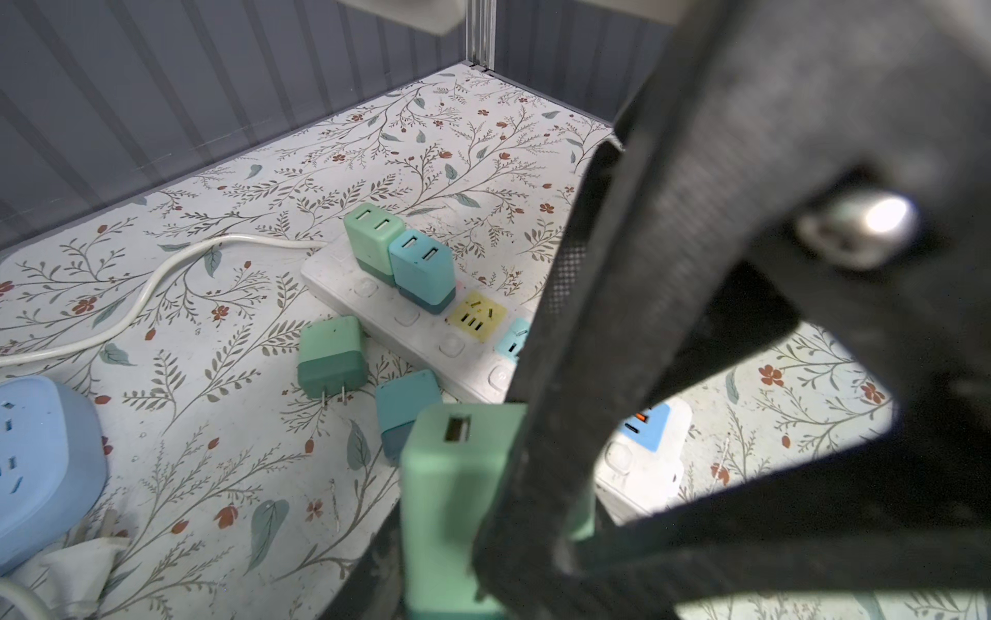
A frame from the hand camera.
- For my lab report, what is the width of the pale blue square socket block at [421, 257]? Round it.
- Around 5 cm
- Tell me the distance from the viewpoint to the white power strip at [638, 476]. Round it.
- Around 20 cm
